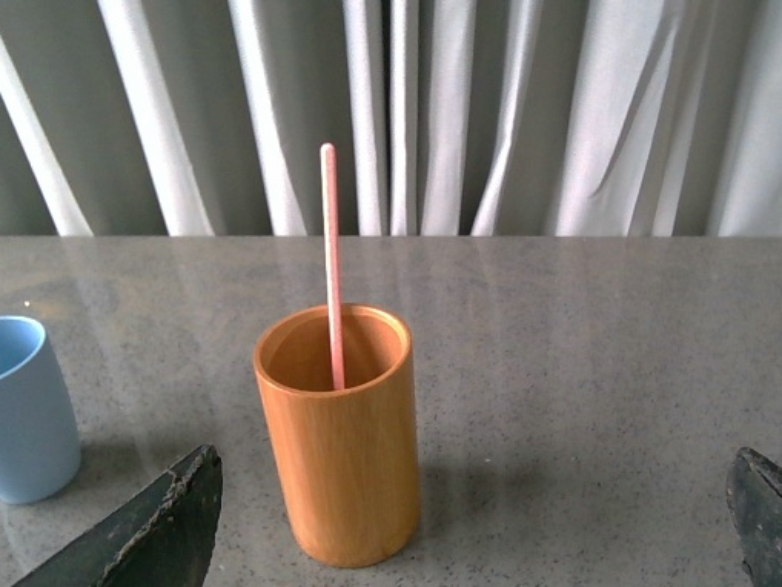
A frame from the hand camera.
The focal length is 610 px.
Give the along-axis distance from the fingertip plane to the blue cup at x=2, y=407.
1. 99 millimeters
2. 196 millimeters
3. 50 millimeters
2. 196 millimeters
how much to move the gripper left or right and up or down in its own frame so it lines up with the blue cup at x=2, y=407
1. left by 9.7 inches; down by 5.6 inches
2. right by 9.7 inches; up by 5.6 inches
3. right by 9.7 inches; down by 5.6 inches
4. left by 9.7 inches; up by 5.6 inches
1. left by 9.7 inches; down by 5.6 inches
